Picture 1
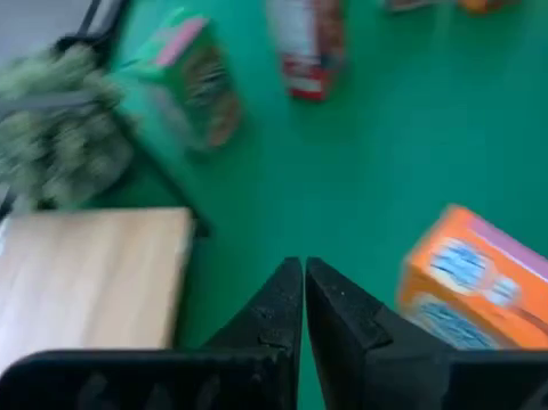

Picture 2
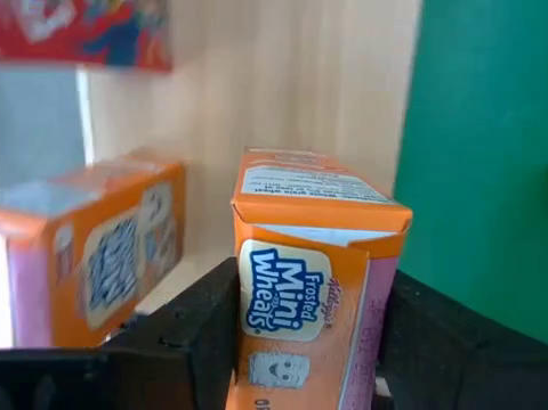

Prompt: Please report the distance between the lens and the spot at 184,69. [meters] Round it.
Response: 0.22 meters

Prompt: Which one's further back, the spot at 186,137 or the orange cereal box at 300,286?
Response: The spot at 186,137

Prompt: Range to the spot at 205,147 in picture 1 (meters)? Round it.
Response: 0.37 meters

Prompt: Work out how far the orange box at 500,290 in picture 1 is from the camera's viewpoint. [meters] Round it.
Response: 0.16 meters

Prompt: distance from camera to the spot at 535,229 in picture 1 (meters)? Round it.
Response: 0.29 meters

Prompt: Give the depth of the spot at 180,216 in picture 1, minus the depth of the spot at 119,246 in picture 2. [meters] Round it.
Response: 0.13 meters

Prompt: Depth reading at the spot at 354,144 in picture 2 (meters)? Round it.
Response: 0.22 meters

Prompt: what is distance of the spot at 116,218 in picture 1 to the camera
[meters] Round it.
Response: 0.32 meters

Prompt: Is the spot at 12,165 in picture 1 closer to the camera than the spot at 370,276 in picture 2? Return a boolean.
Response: False

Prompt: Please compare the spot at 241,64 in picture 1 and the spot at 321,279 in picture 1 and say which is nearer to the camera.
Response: The spot at 321,279 in picture 1

